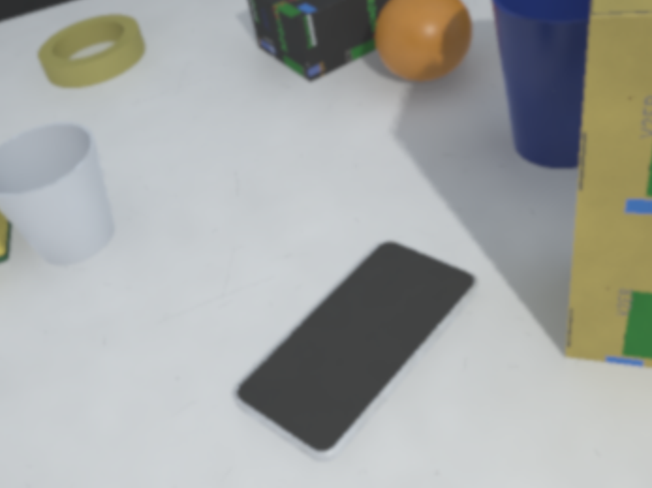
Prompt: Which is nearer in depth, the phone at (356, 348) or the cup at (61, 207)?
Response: phone

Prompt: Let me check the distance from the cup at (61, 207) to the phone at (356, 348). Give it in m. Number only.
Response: 0.218

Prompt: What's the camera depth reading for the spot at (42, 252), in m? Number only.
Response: 0.521

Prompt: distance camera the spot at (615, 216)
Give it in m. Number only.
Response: 0.335

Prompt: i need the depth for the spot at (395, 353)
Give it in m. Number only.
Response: 0.416

